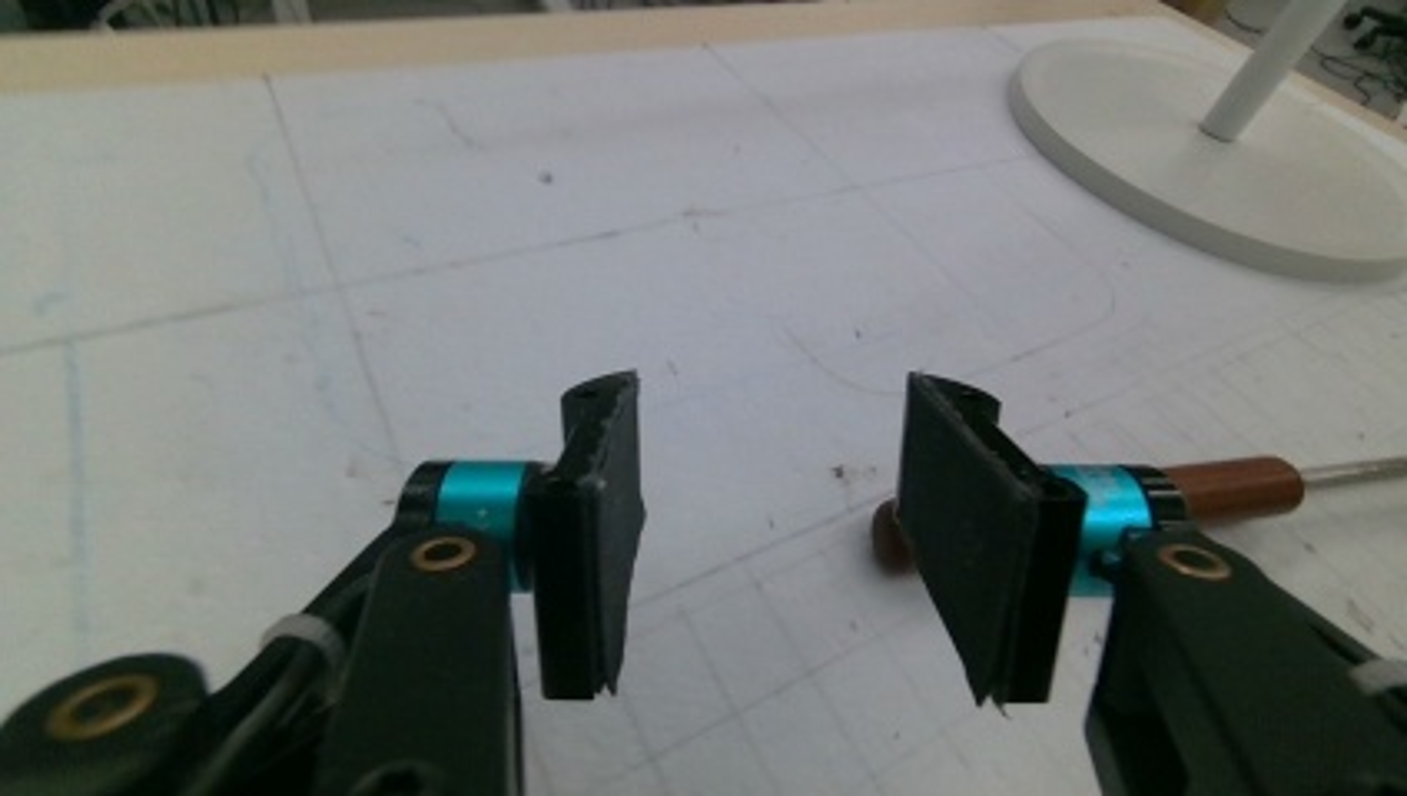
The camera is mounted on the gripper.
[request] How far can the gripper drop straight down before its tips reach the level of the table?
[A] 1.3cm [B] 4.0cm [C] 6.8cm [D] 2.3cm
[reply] [C]
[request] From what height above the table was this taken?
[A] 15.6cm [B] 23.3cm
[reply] [A]
